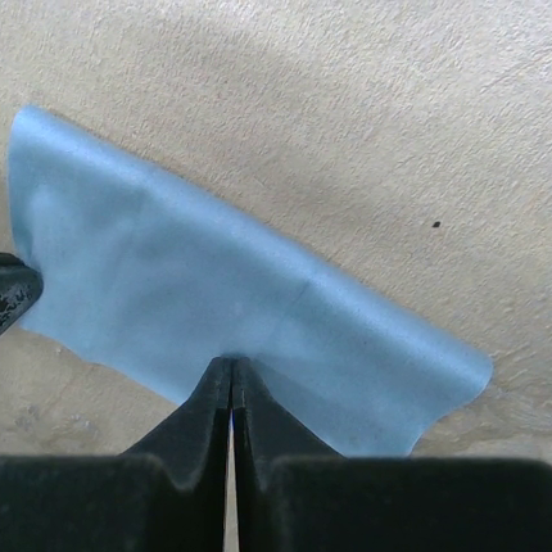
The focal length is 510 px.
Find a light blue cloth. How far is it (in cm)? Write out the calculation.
Pixel: (166, 281)
Edge pixels: (11, 205), (429, 424)
Span in pixels = √((429 - 11)² + (424 - 205)²) = 472 px
Actual span ≈ 13.7 cm
Distance from the camera = focal length × actual span / span in pixels = 510 × 13.7 / 472 = 14.8 cm
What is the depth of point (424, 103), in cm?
11.5
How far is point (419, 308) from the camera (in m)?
0.13
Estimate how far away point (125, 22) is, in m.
0.12
